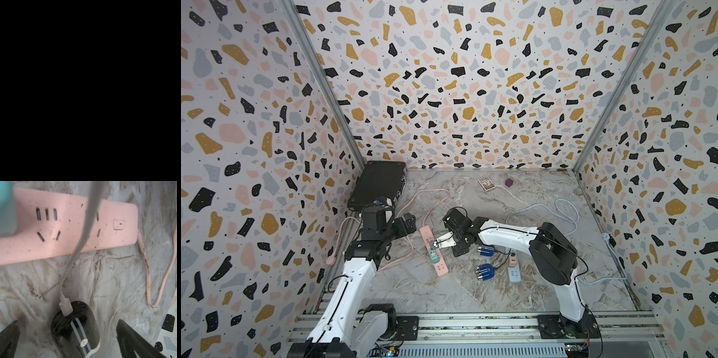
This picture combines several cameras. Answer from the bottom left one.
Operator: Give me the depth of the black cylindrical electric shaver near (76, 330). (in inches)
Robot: ~4.1 inches
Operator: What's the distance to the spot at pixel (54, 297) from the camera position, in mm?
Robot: ~114 millimetres
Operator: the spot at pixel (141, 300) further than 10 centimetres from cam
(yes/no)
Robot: yes
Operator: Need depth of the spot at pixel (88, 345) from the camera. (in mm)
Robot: ~108 millimetres
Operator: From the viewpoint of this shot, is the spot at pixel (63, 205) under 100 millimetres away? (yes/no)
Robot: yes
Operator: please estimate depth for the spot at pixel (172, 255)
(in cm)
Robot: ~30.7 centimetres
